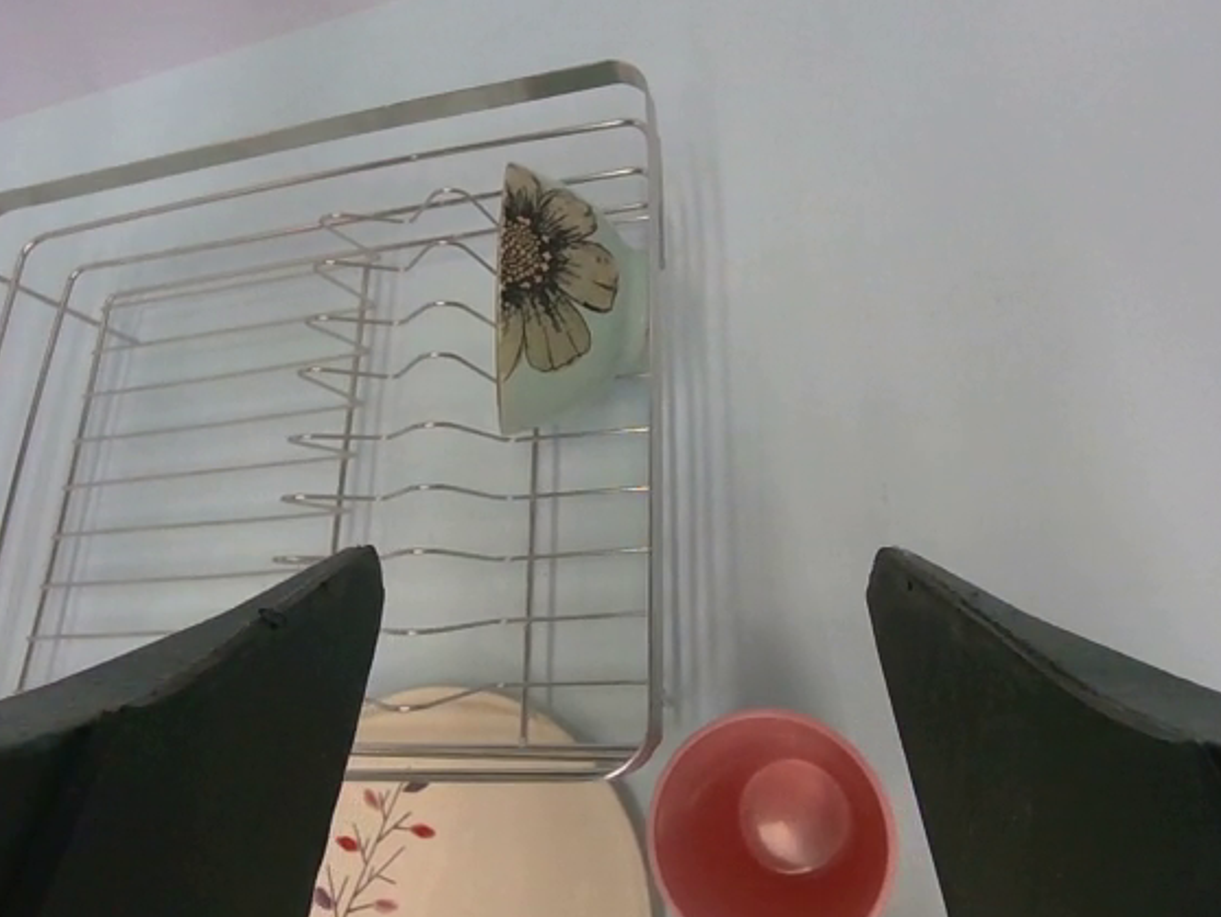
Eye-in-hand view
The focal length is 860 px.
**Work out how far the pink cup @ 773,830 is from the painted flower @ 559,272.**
Roughly 0.246 m.

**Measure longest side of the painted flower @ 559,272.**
It's about 0.075 m long.

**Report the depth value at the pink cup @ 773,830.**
Depth: 0.354 m.

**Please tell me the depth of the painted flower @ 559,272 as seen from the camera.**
The camera is 0.336 m from the painted flower @ 559,272.

